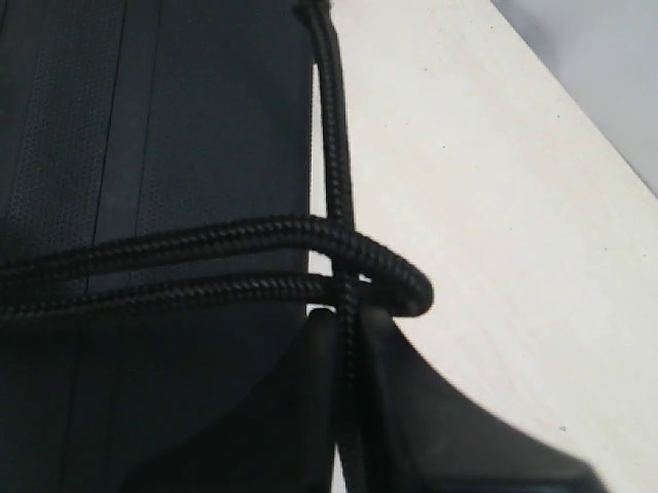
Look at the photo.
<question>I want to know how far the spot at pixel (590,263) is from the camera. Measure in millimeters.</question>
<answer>around 301 millimeters</answer>
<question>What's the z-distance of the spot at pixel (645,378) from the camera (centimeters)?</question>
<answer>around 29 centimeters</answer>
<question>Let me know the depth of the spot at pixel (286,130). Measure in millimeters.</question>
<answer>around 192 millimeters</answer>
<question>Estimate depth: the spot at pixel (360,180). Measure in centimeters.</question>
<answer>around 27 centimeters</answer>
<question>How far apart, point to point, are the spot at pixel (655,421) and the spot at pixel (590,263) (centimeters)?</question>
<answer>around 9 centimeters</answer>
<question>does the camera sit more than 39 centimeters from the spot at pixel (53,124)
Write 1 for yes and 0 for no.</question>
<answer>0</answer>
